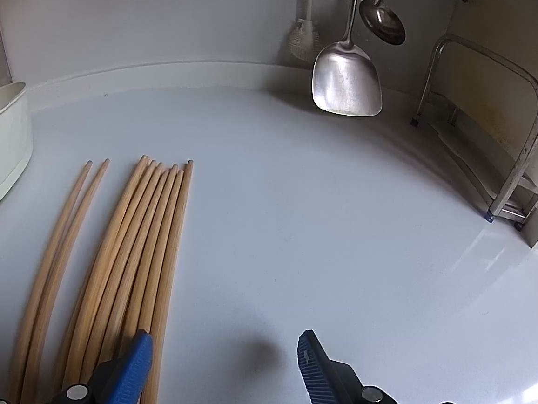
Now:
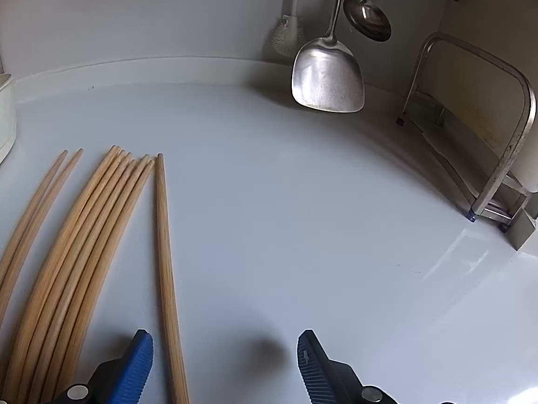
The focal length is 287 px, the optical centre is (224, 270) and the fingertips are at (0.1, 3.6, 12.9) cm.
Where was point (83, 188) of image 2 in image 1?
[118, 199]
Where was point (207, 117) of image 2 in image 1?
[231, 124]
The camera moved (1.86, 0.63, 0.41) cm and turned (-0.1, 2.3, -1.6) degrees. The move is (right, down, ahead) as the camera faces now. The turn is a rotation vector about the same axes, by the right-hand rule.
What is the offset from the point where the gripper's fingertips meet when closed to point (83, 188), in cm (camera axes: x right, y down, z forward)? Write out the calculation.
In image 1: (118, 199)
Lens distortion: too large to triangulate
Estimated depth: about 18.8 cm
Right of the camera: about -10.5 cm
Down from the camera: about -6.0 cm
Offset = (right, down, depth) - fingertips = (-10.5, -6.0, 18.8) - (0.1, 3.6, 12.9) = (-10.6, -9.6, 5.9) cm
Would closing now pinch that exact spot? no
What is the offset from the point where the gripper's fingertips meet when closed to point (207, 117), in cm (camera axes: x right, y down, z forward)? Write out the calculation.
In image 1: (231, 124)
Lens distortion: too large to triangulate
Estimated depth: about 26.6 cm
Right of the camera: about -1.7 cm
Down from the camera: about -15.8 cm
Offset = (right, down, depth) - fingertips = (-1.7, -15.8, 26.6) - (0.1, 3.6, 12.9) = (-1.8, -19.4, 13.7) cm
Would closing now pinch that exact spot? no
